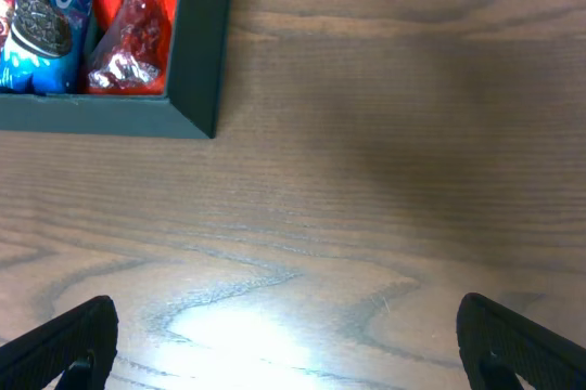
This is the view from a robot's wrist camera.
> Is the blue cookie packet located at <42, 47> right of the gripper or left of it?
From what I can see, left.
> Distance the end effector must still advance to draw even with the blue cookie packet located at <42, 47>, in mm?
162 millimetres ahead.
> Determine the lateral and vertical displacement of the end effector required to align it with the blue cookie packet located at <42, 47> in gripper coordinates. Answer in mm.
It's 150 millimetres left and 64 millimetres up.
